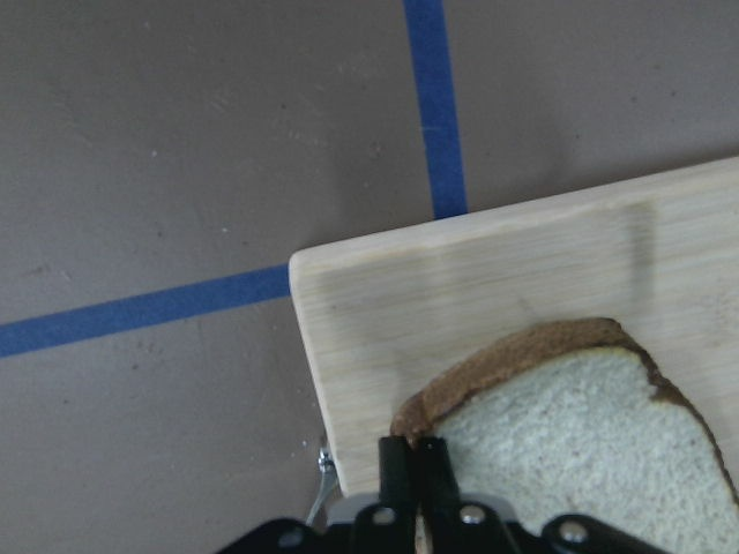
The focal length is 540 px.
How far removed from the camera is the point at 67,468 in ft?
0.56

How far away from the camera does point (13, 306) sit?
15.0 cm

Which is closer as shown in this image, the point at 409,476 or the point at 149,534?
the point at 409,476

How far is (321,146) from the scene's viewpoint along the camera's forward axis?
144mm

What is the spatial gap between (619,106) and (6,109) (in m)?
0.16

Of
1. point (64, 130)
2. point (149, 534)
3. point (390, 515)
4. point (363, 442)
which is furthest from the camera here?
point (149, 534)

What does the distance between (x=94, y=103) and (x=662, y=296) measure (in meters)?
0.16

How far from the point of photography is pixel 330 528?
0.12m

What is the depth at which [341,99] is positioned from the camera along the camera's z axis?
14.0cm

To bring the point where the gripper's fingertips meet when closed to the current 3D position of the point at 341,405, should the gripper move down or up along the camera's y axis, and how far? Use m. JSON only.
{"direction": "up", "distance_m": 0.020}

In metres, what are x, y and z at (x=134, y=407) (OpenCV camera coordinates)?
(-0.073, 0.040, 0.166)

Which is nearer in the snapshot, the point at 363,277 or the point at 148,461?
the point at 363,277

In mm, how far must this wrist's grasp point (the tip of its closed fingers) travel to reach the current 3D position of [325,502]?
44

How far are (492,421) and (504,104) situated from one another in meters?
0.09

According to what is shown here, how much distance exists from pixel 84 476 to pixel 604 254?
0.570ft

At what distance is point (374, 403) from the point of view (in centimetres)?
15.7

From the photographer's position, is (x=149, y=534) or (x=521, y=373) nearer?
(x=521, y=373)

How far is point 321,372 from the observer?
0.15 metres

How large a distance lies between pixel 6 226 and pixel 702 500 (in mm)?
215

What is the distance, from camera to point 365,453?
0.16m

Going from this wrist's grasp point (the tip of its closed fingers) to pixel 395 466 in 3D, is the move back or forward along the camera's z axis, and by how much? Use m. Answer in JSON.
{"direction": "back", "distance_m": 0.022}

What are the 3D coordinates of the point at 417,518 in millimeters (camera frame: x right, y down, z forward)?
(11, 60, 132)

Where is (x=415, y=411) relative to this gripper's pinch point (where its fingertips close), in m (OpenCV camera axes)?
(0.001, -0.019, -0.004)

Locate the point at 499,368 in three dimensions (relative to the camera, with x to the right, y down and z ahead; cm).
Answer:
(3.6, 2.6, 15.0)

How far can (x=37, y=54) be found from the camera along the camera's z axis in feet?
0.42

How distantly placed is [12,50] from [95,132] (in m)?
0.03

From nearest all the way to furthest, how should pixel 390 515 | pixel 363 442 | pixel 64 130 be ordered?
pixel 390 515
pixel 64 130
pixel 363 442
